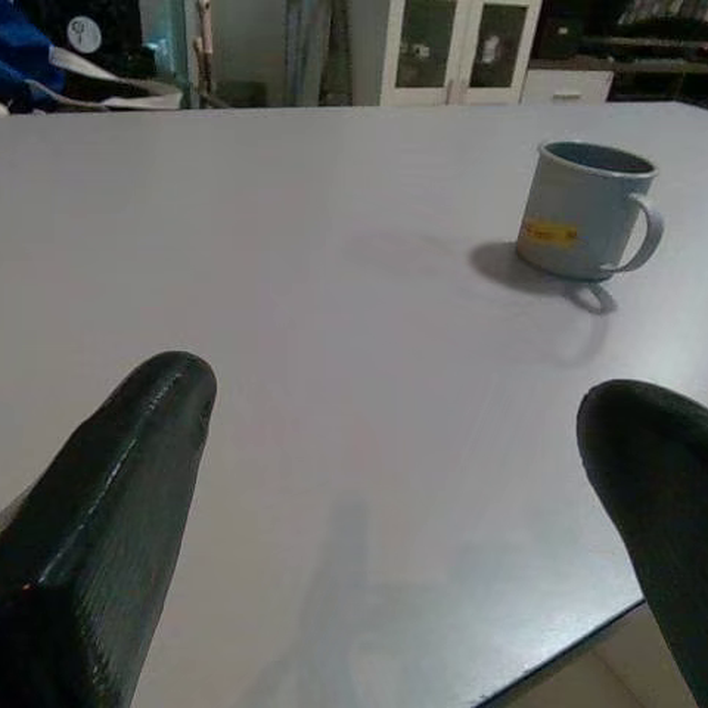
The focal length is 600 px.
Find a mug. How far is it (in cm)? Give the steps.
Position in the image: (586, 211)
Edges: (528, 197), (661, 231)
Span in the image = √((661 - 528)² + (231 - 197)²) = 137 px
Real span ≈ 9.4 cm
Distance from the camera = focal length × real span / span in the image = 600 × 9.4 / 137 = 41.2 cm
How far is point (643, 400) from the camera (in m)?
0.088
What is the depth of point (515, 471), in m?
0.264
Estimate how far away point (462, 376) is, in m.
0.320
